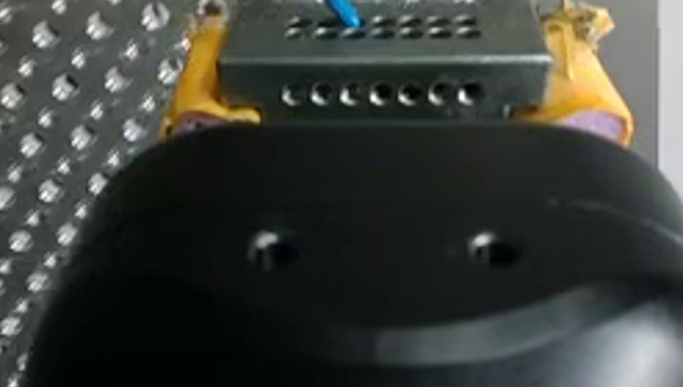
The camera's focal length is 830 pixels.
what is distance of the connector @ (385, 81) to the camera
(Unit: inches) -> approximately 4.9in
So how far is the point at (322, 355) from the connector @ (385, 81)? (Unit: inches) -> approximately 2.5in
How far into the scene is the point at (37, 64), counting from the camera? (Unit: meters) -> approximately 0.307m
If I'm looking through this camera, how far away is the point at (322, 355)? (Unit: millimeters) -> approximately 71mm
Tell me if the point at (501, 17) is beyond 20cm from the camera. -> nope
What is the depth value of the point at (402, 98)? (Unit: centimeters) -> approximately 12.6cm
